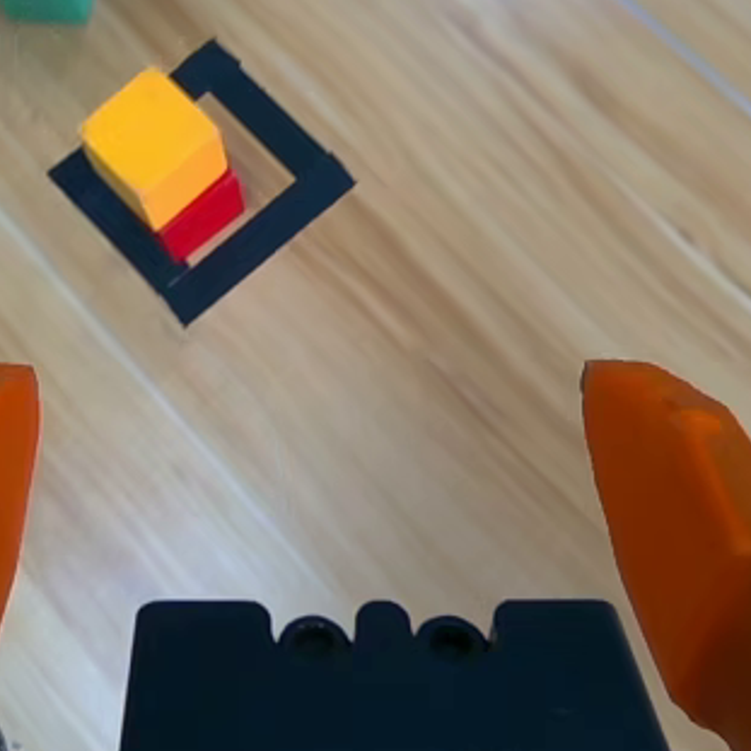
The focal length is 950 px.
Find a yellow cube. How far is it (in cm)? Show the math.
Location: (148, 141)
Endpoints: (111, 100), (199, 193)
Size in the image = sqrt((199 - 111)^2 + (193 - 100)^2) = 128 px
Real size ≈ 4.9 cm
Distance from the camera = focal length * real size / size in the image = 950 * 4.9 / 128 = 36.4 cm
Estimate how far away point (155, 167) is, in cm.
35.3
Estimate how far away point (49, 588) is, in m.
0.397
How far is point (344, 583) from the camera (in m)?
0.389
